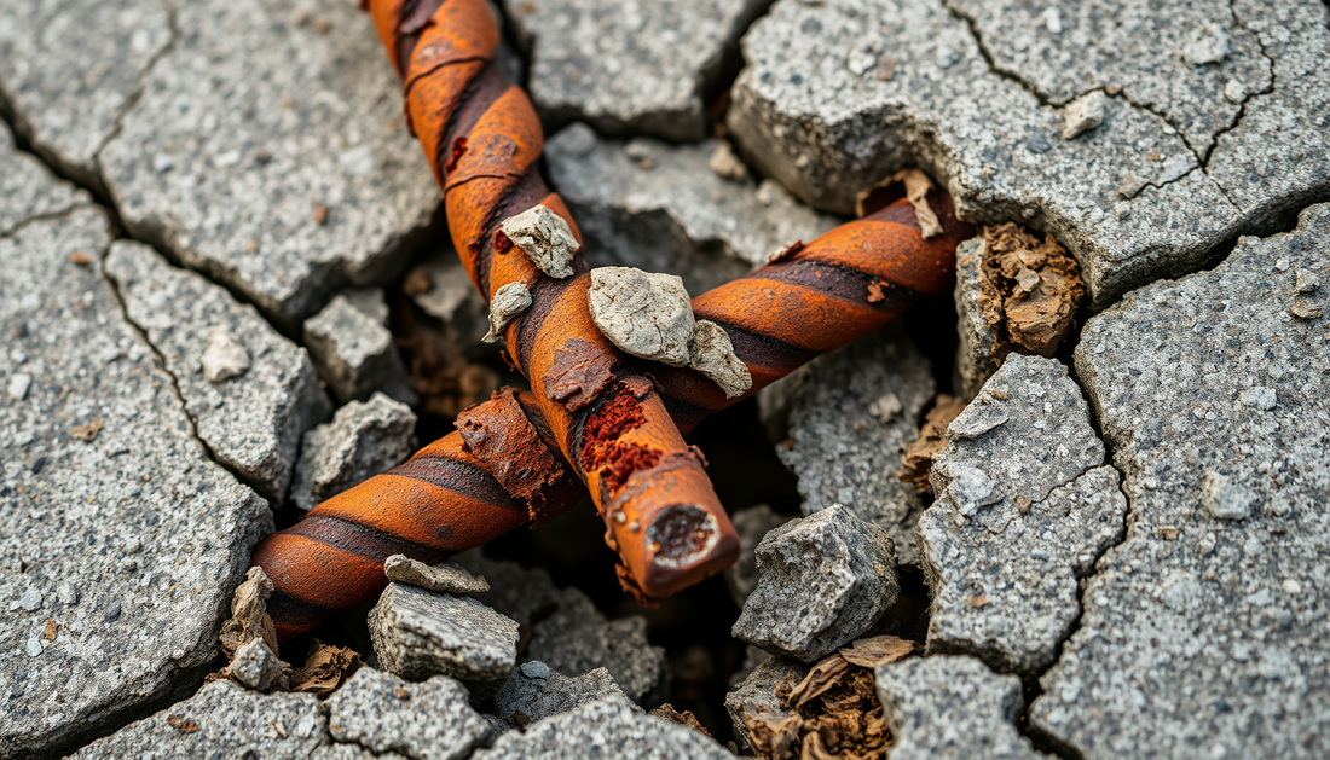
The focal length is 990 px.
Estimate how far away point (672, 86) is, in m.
0.208
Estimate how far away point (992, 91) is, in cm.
18.0
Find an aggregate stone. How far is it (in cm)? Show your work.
Position in the image: (1018, 518)
Opposite edges: (992, 665), (1045, 359)
Size in pixels = √((1045 − 992)² + (665 − 359)²) = 311 px
Actual size ≈ 4.8 cm
Distance = focal length × actual size / size in pixels = 990 × 4.8 / 311 = 15.3 cm
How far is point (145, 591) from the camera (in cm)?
16.5
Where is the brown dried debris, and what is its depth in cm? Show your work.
Position in the image: (1028, 290)
Opposite edges: (1011, 222), (1042, 355)
Size in pixels = √((1042 − 1011)² + (355 − 222)²) = 137 px
Actual size ≈ 2.3 cm
Distance = focal length × actual size / size in pixels = 990 × 2.3 / 137 = 16.6 cm
